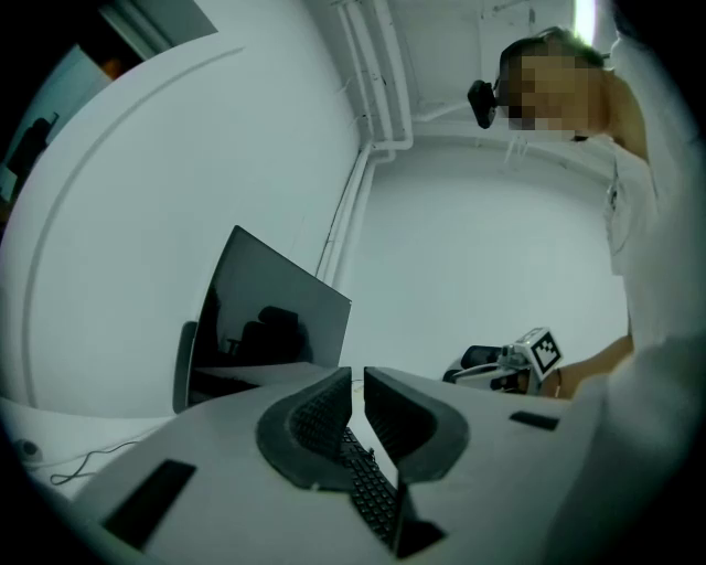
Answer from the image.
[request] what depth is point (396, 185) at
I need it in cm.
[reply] Roughly 155.0 cm from the viewpoint.
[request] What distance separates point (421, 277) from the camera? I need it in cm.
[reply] Point (421, 277) sits about 116.1 cm away.
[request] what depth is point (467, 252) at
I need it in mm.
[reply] Looks like 1121 mm.
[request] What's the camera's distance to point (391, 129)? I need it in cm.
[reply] Somewhere near 118.7 cm.
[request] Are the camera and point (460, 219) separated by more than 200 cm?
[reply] No.
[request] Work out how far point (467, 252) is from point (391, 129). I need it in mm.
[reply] Around 1282 mm, point to point.
